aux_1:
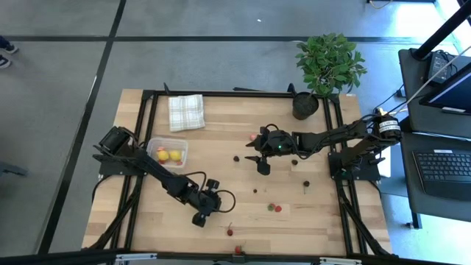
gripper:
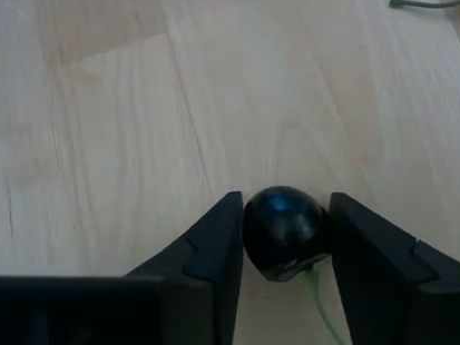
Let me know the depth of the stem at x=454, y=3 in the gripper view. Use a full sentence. As far as I can tell, the stem at x=454, y=3 in the gripper view is 12.2 centimeters from the camera.
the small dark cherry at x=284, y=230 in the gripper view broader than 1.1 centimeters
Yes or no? Yes
